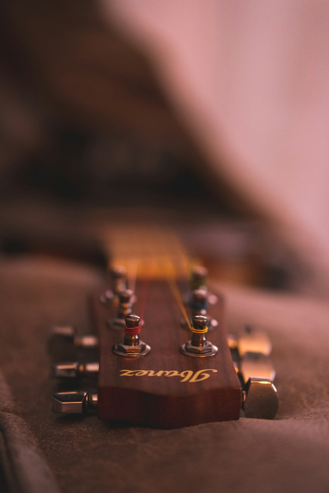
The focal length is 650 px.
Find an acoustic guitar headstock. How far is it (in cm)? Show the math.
Location: (161, 351)
Endpoints: (57, 329), (275, 402)
Size in pixels = √((275 - 57)² + (402 - 329)²) = 230 px
True size ≈ 12.0 cm
Distance = focal length × true size / size in pixels = 650 × 12.0 / 230 = 33.9 cm
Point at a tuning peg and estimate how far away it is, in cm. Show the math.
Location: (71, 343)
Endpoints: (48, 340), (97, 347)
Size in pixels = √((97 - 48)² + (347 - 340)²) = 49 px
True size ≈ 2.9 cm
Distance = focal length × true size / size in pixels = 650 × 2.9 / 49 = 38.5 cm
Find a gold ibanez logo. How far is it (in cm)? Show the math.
Location: (170, 372)
Endpoints: (120, 371), (215, 372)
Size in pixels = √((215 - 120)² + (372 - 371)²) = 95 px
True size ≈ 4.7 cm
Distance = focal length × true size / size in pixels = 650 × 4.7 / 95 = 32.2 cm
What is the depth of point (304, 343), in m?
0.425
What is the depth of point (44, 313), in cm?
44.6
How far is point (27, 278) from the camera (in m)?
0.482
